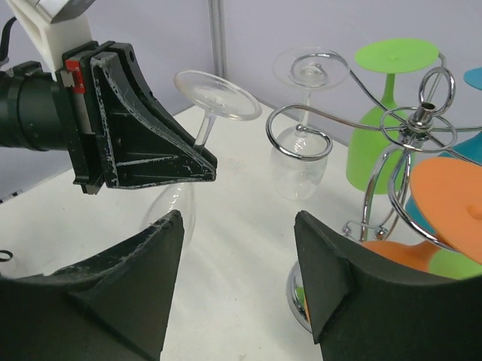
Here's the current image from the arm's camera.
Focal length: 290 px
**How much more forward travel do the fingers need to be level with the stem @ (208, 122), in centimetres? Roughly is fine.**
Around 10 cm to go.

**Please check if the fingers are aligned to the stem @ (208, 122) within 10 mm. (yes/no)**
No

